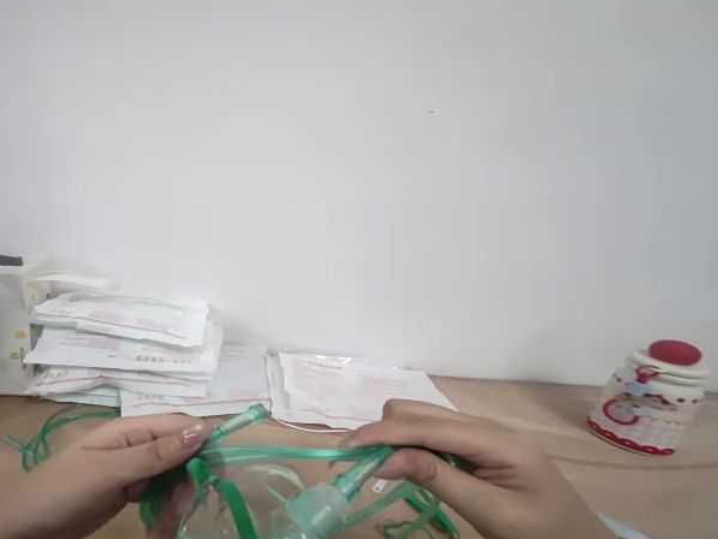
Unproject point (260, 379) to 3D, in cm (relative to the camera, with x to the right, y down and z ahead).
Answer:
(-14.6, 22.3, 58.1)

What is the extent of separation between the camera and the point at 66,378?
0.41 metres

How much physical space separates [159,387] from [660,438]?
627 millimetres

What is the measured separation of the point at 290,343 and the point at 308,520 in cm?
51.4

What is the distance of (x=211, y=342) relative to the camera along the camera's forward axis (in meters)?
0.51

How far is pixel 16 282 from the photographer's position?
377 mm

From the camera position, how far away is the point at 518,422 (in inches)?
26.76

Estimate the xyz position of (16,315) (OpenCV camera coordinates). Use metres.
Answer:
(-0.442, 0.089, 0.387)

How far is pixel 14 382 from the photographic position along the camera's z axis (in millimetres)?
410

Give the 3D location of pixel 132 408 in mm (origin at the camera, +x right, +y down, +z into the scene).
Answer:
(-275, 240, 429)

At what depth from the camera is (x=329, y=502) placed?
0.17 m

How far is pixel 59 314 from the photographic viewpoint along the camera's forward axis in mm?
409

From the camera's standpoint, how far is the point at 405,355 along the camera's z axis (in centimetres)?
77.4

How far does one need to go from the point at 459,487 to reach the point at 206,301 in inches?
18.76

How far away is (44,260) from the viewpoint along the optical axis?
0.43 metres
